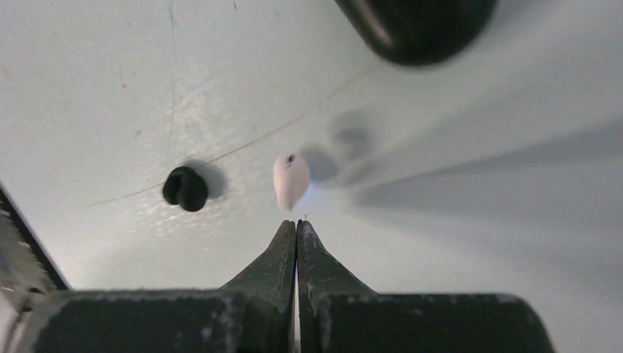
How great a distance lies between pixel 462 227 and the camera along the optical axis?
140mm

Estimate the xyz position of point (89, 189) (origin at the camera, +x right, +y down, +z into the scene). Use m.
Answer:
(-0.149, 0.009, 0.232)

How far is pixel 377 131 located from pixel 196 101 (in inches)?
3.38

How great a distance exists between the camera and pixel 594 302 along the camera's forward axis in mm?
131

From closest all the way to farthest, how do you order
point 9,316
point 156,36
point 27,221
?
point 156,36 → point 27,221 → point 9,316

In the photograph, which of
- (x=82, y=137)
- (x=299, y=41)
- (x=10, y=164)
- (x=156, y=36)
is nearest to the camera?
(x=299, y=41)

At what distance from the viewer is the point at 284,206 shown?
15.3 cm

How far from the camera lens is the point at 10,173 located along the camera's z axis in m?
0.269

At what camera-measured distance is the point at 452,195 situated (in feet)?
0.448

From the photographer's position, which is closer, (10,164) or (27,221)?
(10,164)

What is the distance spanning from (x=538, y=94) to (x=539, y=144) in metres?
0.016

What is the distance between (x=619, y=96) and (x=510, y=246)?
0.059m

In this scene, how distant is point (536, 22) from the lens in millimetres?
107

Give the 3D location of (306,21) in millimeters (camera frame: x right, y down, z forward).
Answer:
(-2, -57, 132)

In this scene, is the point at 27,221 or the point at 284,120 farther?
the point at 27,221

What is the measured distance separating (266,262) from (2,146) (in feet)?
0.902

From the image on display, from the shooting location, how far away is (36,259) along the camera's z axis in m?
0.305

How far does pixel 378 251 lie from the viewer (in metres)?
0.160

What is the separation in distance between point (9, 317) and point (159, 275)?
30.6 centimetres

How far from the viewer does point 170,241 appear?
0.218m

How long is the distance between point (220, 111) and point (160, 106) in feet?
0.121

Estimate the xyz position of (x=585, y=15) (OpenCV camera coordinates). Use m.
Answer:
(0.075, -0.044, 0.102)
